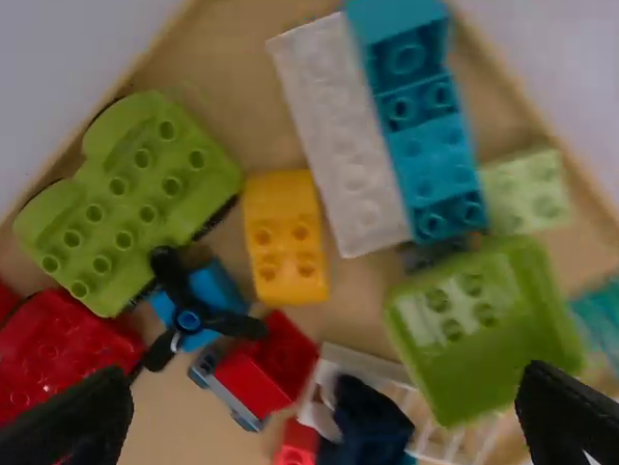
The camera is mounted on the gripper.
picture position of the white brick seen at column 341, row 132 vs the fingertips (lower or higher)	higher
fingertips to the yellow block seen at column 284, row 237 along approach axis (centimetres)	8.8
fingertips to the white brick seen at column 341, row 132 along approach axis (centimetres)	10.4
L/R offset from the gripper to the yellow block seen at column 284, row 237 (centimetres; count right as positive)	-1.8
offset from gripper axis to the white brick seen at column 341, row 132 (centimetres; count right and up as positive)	(0.7, 3.8)
